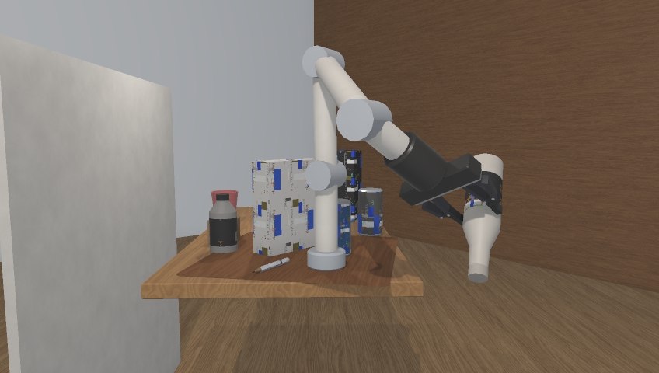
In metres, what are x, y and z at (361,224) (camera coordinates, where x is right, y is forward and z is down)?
(0.085, 1.291, 0.102)

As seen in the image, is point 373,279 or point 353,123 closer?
point 353,123

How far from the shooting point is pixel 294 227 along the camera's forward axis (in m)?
1.115

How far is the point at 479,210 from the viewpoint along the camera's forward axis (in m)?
0.793

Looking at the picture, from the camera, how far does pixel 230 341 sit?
6.814 ft

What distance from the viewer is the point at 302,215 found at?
1132mm

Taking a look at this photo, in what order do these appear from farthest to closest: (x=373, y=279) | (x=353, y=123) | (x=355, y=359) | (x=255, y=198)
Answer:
(x=355, y=359), (x=255, y=198), (x=373, y=279), (x=353, y=123)

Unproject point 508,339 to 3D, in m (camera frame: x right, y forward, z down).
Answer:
(0.770, 2.098, 0.656)

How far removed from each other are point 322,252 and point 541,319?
69.62 inches

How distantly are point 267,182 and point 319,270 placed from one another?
23.0cm

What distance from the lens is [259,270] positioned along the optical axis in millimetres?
940

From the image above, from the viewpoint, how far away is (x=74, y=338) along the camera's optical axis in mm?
1071

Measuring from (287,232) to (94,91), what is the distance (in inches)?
22.86

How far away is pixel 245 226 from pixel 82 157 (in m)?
0.485

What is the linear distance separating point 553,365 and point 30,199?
1820 mm

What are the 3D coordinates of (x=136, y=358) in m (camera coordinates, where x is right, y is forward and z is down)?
(-0.568, 1.435, 0.506)

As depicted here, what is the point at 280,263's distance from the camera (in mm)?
991

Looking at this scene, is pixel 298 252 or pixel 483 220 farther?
pixel 298 252

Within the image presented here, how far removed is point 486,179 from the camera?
29.22 inches

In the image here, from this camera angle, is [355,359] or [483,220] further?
[355,359]

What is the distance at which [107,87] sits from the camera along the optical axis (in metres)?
1.246

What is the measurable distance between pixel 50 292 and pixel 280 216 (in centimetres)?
48.6

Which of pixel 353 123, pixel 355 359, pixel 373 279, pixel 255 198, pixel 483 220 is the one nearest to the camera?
pixel 353 123
